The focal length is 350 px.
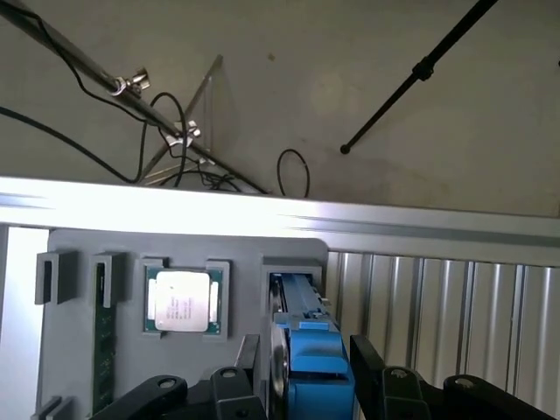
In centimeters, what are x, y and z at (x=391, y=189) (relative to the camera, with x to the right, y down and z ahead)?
(36.4, -8.0, 111.7)

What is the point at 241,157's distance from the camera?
1093 mm

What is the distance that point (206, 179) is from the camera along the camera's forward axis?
3.296ft

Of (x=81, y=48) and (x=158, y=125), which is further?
(x=81, y=48)

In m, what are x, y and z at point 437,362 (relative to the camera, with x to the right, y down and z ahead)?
(0.122, 0.115, 0.264)

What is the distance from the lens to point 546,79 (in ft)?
3.713

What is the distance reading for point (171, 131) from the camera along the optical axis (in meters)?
0.664

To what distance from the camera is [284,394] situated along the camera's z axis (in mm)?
106

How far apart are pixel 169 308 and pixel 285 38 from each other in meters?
1.081

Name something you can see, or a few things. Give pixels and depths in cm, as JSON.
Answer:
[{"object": "square processor chip", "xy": [182, 302], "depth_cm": 24.0}, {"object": "green memory stick", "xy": [103, 350], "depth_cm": 23.6}, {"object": "disk", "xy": [316, 368], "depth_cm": 9.8}, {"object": "grey holder", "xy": [78, 249], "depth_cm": 25.4}]

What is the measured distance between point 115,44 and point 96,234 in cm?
108.0

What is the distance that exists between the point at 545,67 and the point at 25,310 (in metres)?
1.496

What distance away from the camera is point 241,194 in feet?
0.858

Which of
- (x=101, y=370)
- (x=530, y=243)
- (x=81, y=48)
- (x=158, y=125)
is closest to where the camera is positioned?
(x=101, y=370)

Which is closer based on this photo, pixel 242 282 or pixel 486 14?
pixel 242 282

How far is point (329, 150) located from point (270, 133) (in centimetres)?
19.6

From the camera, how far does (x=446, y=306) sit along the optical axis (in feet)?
0.869

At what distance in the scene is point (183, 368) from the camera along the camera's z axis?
0.834 ft
